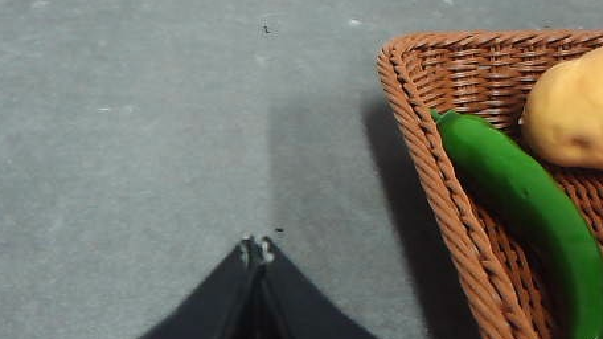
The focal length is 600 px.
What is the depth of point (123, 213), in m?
0.31
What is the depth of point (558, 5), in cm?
52.5
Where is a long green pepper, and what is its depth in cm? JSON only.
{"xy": [508, 180], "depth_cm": 27.4}
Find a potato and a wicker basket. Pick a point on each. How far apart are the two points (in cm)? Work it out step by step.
Potato: at (597, 109), depth ≈ 29.0 cm
Wicker basket: at (479, 72), depth ≈ 35.2 cm
Offset across the image ≈ 4.1 cm
Depth offset = 35.2 - 29.0 = 6.2 cm
Straight-line distance = √(offset across the image² + depth offset²) = √(4.1² + 6.2²) = 7.4 cm
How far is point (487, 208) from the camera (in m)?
0.29
